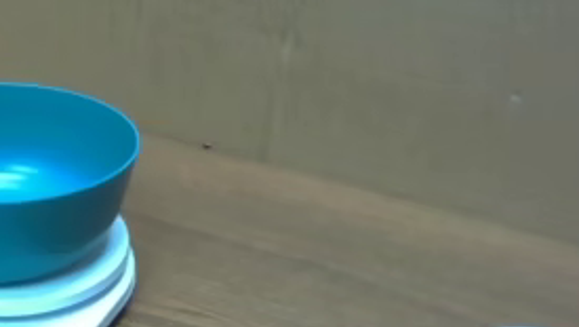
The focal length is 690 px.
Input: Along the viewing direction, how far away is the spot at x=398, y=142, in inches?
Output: Roughly 24.7 in.
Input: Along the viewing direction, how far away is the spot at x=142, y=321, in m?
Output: Somewhere near 0.406 m.
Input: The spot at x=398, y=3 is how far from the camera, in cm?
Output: That's 58.9 cm.
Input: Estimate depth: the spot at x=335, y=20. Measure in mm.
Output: Its depth is about 605 mm.
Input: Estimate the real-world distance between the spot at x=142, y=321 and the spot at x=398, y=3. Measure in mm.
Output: It comes to 341 mm.
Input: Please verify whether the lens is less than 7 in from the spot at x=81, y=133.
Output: no
